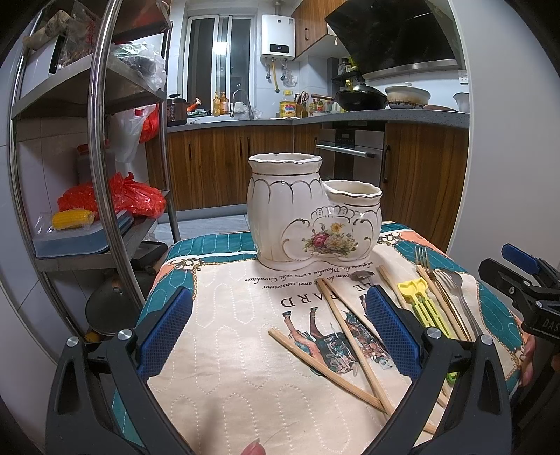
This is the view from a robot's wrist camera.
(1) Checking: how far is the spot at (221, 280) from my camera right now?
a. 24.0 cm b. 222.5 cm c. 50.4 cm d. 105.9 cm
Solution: a.
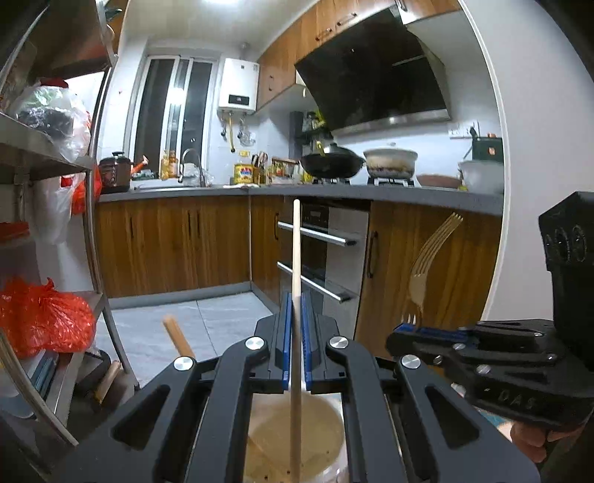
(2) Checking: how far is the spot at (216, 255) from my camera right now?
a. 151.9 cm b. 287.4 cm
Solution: a.
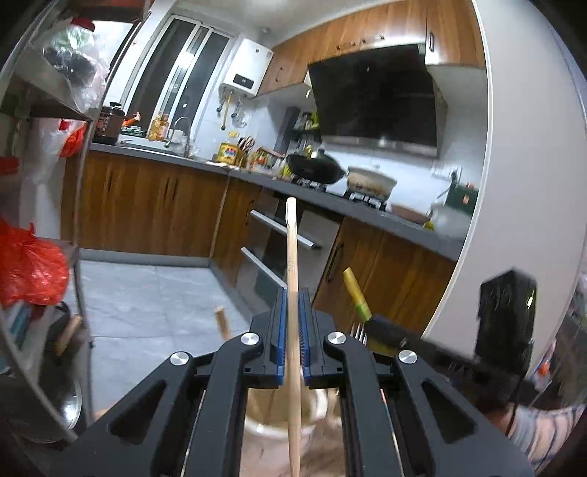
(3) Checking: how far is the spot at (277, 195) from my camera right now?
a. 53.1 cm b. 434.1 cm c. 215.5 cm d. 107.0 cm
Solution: d.
